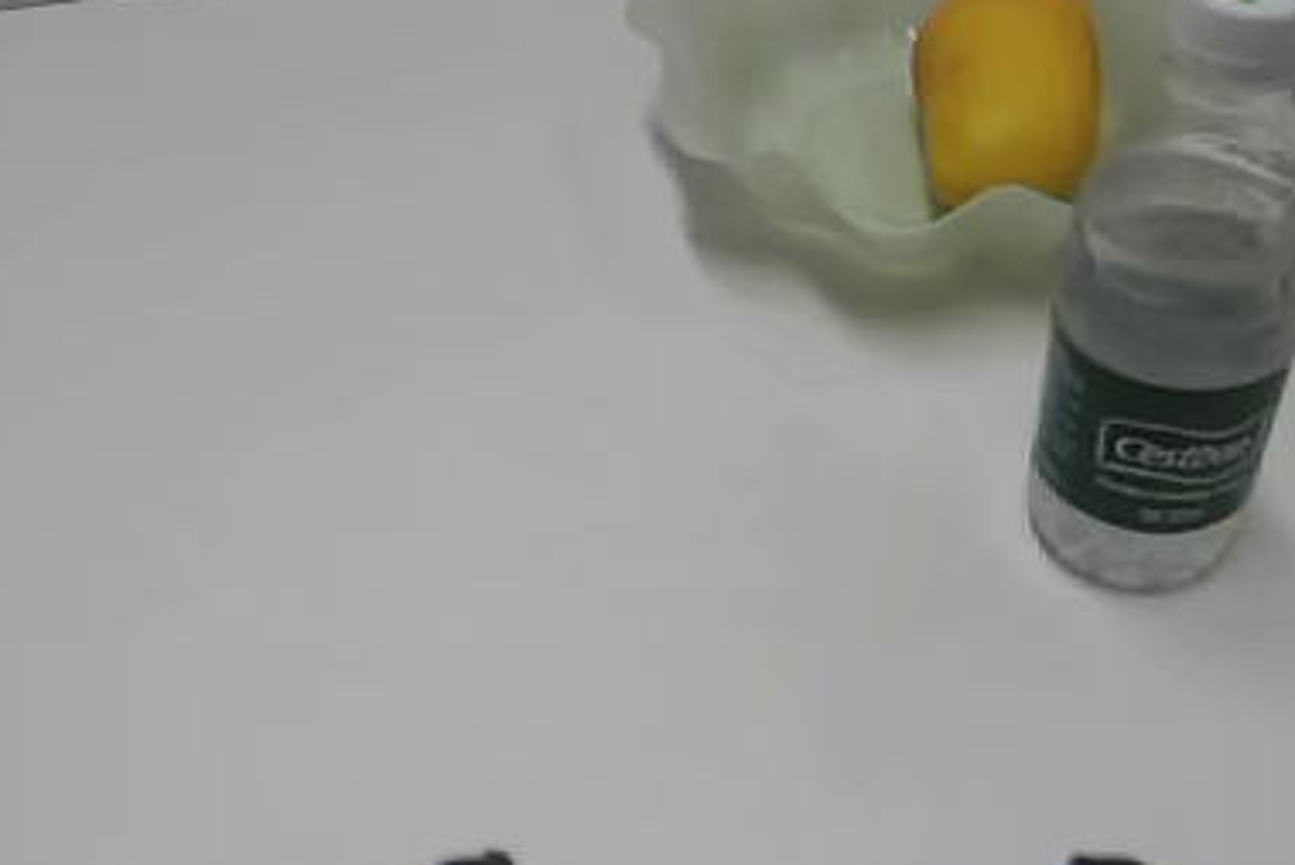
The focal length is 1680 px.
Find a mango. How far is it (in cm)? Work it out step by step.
Position in the image: (1006, 66)
Endpoints: (917, 90), (1098, 75)
Span in the image = √((1098 - 917)² + (90 - 75)²) = 182 px
True span ≈ 5.9 cm
Distance from the camera = focal length × true span / span in the image = 1680 × 5.9 / 182 = 54.5 cm
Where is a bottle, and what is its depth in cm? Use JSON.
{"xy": [1180, 299], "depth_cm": 38.7}
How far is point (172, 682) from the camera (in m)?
0.43
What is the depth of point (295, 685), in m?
0.43
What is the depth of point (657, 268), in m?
0.55
